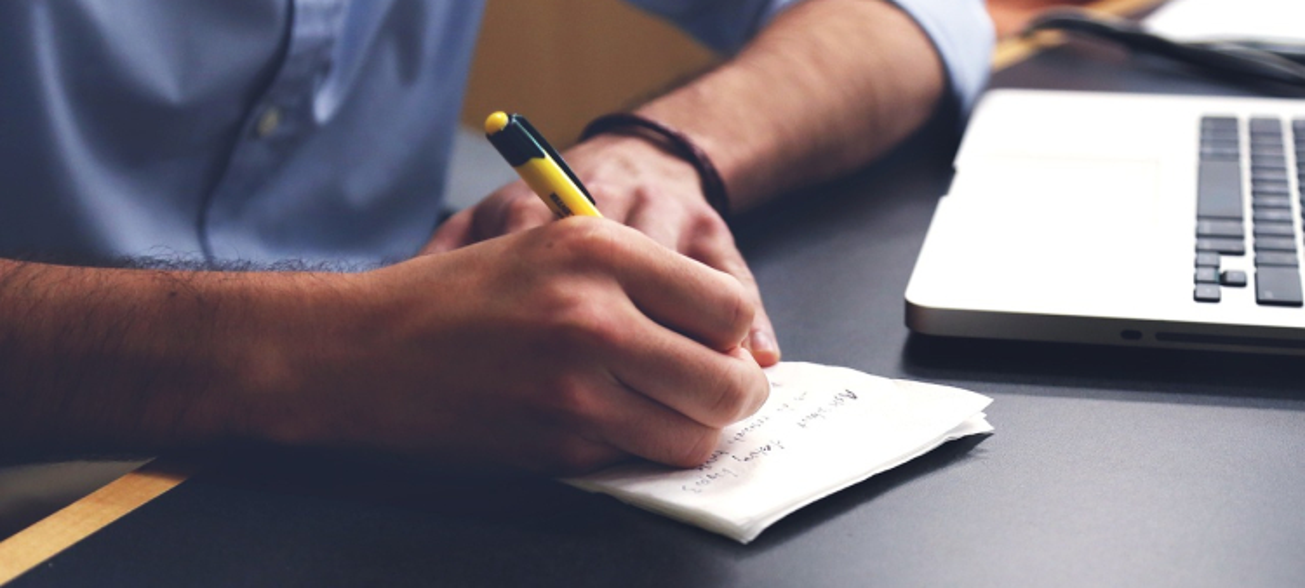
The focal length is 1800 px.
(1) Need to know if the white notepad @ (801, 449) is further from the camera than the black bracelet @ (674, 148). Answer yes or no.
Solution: no
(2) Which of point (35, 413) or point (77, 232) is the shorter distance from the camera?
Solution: point (35, 413)
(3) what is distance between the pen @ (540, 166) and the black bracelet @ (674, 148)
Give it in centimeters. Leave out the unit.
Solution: 17
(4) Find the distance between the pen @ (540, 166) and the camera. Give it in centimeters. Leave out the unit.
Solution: 49
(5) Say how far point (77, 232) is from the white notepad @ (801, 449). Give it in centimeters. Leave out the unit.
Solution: 32
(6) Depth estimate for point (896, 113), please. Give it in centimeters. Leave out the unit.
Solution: 73
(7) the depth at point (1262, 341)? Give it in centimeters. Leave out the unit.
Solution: 51
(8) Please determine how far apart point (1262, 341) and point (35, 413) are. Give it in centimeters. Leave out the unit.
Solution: 34
